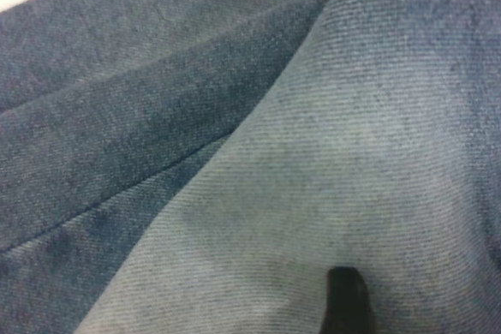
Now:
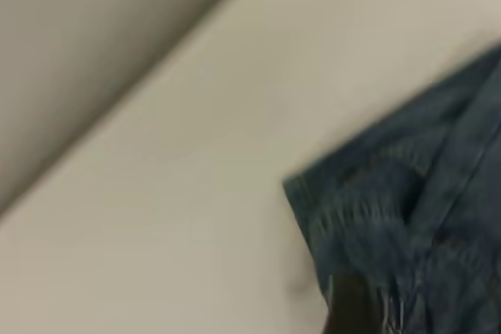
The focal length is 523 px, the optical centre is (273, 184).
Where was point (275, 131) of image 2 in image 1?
out of view
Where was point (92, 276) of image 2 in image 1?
out of view
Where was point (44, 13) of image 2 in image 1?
out of view
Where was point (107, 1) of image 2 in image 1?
out of view
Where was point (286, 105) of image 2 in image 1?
out of view
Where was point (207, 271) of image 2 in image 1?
out of view
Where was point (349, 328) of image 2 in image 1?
on the gripper
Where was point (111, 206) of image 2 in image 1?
out of view
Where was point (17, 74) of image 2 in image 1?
out of view
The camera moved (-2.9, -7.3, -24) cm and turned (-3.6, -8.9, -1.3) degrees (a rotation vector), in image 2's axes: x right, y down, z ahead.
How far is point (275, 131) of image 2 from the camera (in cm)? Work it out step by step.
Match in image 1: out of view, so can't triangulate
Depth by eye ≈ 41.0 cm
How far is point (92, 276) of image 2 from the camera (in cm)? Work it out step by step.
Match in image 1: out of view, so can't triangulate
Depth by eye ≈ 43.3 cm
